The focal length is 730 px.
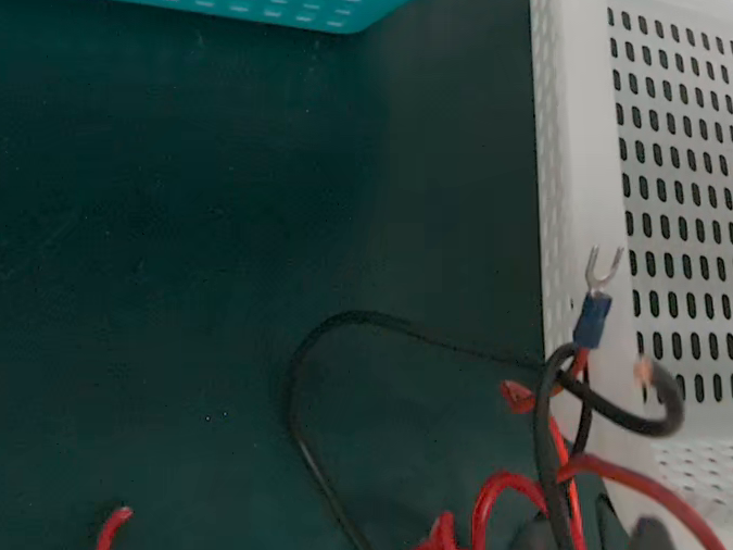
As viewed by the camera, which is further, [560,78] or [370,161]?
[370,161]

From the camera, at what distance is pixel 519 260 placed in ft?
0.938

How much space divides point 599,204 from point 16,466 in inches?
6.60

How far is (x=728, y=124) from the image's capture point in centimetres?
31.8

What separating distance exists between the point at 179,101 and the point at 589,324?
16.7 centimetres

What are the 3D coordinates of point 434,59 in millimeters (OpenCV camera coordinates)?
(28, -83, 298)

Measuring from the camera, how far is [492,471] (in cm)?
26.4

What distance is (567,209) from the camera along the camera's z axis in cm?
17.7

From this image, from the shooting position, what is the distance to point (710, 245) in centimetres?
30.1

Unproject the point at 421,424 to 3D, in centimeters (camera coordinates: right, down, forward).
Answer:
(2.1, 4.6, 26.3)

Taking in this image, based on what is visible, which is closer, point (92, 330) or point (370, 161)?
point (92, 330)

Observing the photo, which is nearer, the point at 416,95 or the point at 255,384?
the point at 255,384

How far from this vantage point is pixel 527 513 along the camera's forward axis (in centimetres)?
26.2

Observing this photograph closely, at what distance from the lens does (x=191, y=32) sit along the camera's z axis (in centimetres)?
27.8

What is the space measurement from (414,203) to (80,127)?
0.107m

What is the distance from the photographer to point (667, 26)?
0.322 meters

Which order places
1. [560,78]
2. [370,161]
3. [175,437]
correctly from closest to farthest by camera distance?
[560,78], [175,437], [370,161]

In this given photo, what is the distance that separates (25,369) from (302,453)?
0.078 metres

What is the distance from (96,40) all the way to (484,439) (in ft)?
0.591

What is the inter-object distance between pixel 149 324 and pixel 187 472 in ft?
0.138

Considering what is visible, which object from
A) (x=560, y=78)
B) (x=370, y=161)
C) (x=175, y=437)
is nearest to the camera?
(x=560, y=78)

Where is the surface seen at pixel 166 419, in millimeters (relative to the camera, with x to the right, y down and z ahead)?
(-53, 37, 248)

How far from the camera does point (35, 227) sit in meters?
0.253
